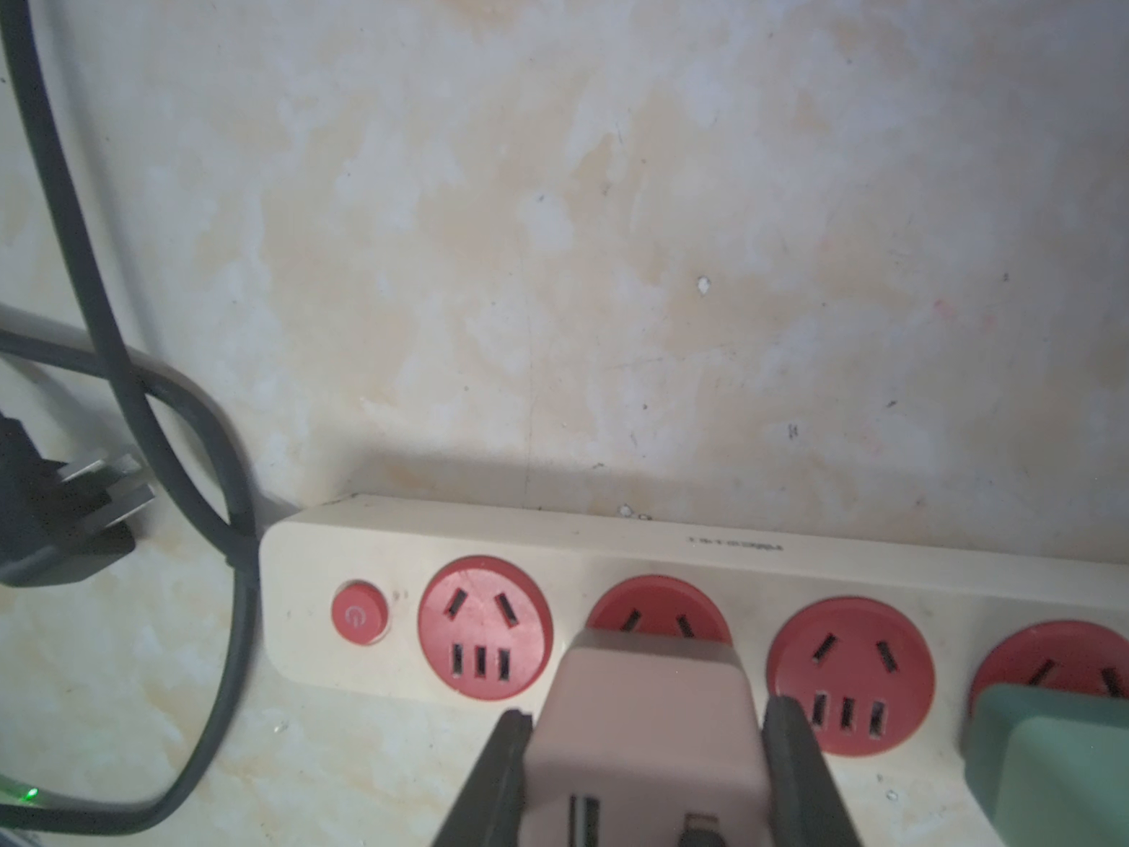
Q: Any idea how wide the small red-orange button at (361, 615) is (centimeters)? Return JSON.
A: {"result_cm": 1.4}
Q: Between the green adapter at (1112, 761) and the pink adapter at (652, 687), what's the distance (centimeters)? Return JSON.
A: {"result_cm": 7.5}
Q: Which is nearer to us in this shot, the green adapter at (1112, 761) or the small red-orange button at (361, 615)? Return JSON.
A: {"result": "green adapter"}
